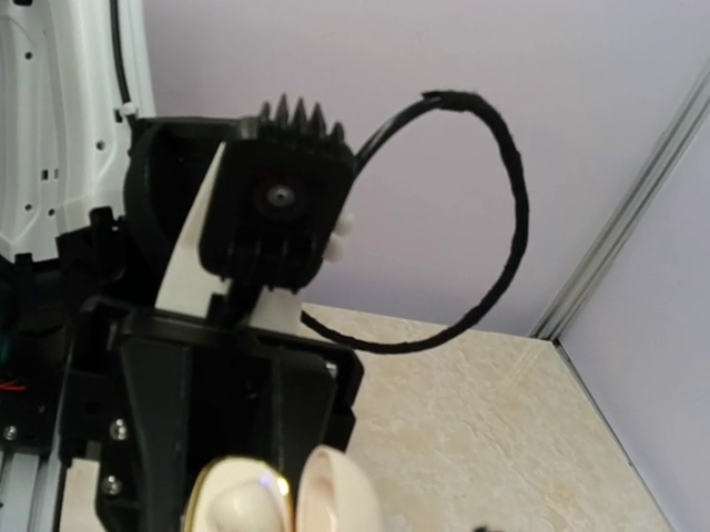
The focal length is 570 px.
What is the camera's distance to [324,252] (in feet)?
0.526

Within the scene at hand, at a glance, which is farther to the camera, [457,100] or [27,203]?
[27,203]

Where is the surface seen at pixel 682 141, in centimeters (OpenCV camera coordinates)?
(49.9, -18.8, 76.4)

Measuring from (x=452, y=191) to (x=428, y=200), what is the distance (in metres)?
0.034

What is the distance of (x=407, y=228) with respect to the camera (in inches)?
30.67

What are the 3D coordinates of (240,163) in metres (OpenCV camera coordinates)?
(-0.027, -0.026, 0.139)

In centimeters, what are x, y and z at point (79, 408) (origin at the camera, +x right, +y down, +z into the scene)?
(-8.7, 4.6, 17.0)

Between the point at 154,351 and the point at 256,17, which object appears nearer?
the point at 154,351

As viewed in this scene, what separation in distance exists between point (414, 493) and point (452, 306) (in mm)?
393

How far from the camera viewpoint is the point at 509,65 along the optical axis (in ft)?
2.171

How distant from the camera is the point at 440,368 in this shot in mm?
745

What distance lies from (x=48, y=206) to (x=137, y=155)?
211 mm

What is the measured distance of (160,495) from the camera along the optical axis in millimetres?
119

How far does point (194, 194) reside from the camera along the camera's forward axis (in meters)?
0.228

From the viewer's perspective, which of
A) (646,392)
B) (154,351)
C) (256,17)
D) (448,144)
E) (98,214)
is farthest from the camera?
(646,392)

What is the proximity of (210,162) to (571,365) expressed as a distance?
839 millimetres

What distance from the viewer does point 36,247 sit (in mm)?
383

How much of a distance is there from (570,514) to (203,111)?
0.628 metres

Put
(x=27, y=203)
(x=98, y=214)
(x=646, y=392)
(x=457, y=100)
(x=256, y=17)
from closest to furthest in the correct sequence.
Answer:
(x=457, y=100), (x=98, y=214), (x=27, y=203), (x=256, y=17), (x=646, y=392)

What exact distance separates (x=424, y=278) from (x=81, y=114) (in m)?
0.626

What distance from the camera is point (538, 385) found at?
2.624ft

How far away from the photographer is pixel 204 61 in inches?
22.90

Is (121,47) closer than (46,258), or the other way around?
(121,47)
